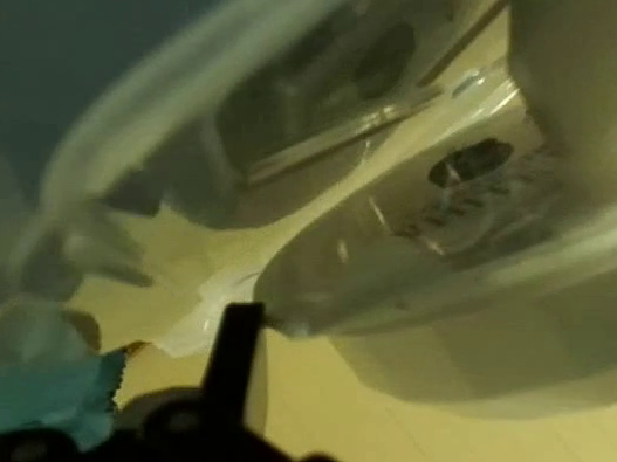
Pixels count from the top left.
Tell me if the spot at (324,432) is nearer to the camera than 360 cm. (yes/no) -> Yes
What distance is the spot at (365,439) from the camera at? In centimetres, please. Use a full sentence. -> The spot at (365,439) appears at a camera distance of 171.0 cm.
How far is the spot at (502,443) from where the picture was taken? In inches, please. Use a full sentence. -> From the viewpoint of this photo, the spot at (502,443) is 67.2 in away.
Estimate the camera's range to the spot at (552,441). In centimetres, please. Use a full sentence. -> The range from the camera to the spot at (552,441) is 171.0 cm.
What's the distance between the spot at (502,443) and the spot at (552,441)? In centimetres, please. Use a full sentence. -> The distance from the spot at (502,443) to the spot at (552,441) is 10.0 cm.
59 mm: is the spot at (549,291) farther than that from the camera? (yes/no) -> Yes
